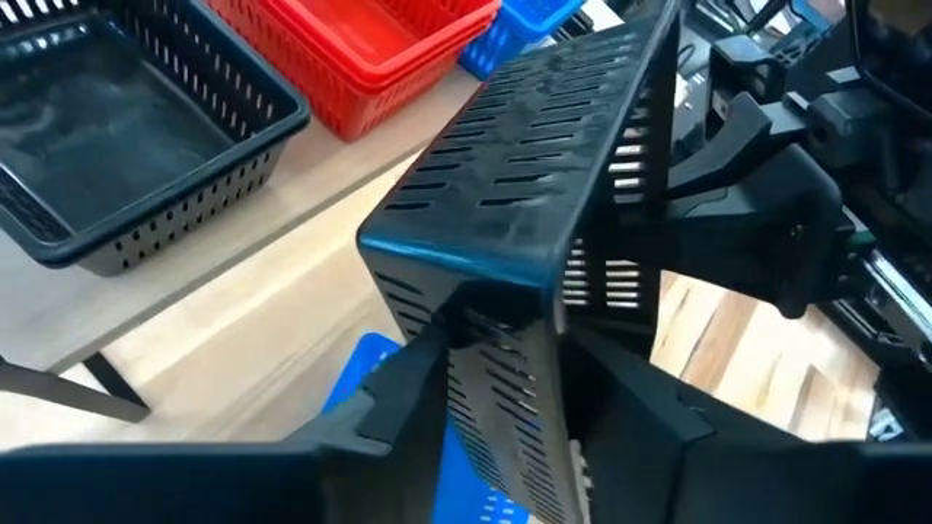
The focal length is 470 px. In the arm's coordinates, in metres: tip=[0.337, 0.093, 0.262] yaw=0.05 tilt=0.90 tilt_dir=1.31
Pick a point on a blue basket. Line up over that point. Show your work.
Blue basket: at (471, 502)
Going straight down, the gripper lands at: (389, 434)
Gap right in the picture ≈ 0.098 m
Gap up in the picture ≈ -0.024 m
Picture right, in the arm's axes = (cos(yaw), sin(yaw)) = (cos(0.05), sin(0.05)) = (0.999, 0.050)
Picture up, in the arm's axes = (-sin(yaw), cos(yaw)) = (-0.050, 0.999)
Move = gap right * picture right + gap up * picture up = 0.098 * (0.999, 0.050) + (-0.024) * (-0.050, 0.999) = (0.099, -0.019) m
New position = tip + move = (0.337, 0.093) + (0.099, -0.019) = (0.436, 0.074) m
Distance to move = sqrt(0.099^2 + (-0.019)^2) = 0.101 m
Already lined up (within 0.02 m)? 0.101 >= 0.02, so no
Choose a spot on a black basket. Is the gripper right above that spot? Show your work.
Black basket: at (153, 115)
Going straight down, the gripper lands at: (389, 434)
Gap right in the picture ≈ -0.135 m
Gap up in the picture ≈ 0.143 m
Picture right, in the arm's axes = (cos(yaw), sin(yaw)) = (cos(0.05), sin(0.05)) = (0.999, 0.050)
Picture up, in the arm's axes = (-sin(yaw), cos(yaw)) = (-0.050, 0.999)
Move = gap right * picture right + gap up * picture up = -0.135 * (0.999, 0.050) + 0.143 * (-0.050, 0.999) = (-0.142, 0.136) m
New position = tip + move = (0.337, 0.093) + (-0.142, 0.136) = (0.195, 0.229) m
Distance to move = sqrt((-0.142)^2 + 0.136^2) = 0.197 m
Lined up (within 0.02 m)? 0.197 >= 0.02, so no
